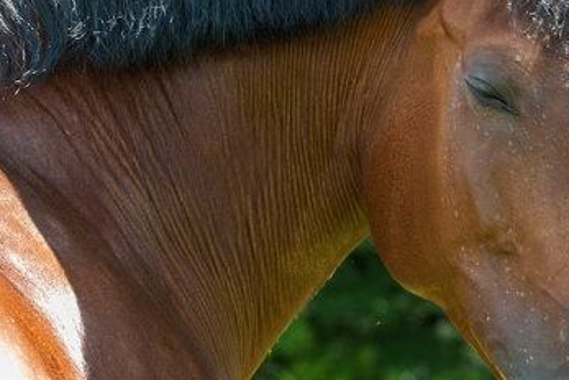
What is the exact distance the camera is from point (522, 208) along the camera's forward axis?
4144 millimetres

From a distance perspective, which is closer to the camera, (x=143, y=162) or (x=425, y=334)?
(x=143, y=162)

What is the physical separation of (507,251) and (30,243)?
824 mm

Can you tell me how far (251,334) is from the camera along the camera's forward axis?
204 inches

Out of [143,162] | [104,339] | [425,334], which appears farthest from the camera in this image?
[425,334]

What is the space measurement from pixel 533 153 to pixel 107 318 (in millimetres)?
788

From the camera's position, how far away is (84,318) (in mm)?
4081

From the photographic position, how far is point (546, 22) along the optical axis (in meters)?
4.28

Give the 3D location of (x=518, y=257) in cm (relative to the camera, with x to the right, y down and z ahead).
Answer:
(41, 12, 416)

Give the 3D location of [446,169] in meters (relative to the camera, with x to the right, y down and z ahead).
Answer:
(0.29, -0.04, 4.35)

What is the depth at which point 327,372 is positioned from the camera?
20709mm

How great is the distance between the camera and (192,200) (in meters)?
4.93

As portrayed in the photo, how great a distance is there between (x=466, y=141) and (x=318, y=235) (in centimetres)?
94

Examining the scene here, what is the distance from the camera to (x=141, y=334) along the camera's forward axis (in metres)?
4.27

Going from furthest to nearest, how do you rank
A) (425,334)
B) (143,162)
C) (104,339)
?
(425,334), (143,162), (104,339)

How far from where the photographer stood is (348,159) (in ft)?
16.3

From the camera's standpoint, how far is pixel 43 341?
149 inches

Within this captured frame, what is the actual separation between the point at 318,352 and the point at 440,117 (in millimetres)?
16839

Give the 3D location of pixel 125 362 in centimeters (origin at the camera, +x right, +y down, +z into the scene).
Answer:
(-27, 29, 409)

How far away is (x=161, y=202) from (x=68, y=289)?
0.75 metres

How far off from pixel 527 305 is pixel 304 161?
1000 mm
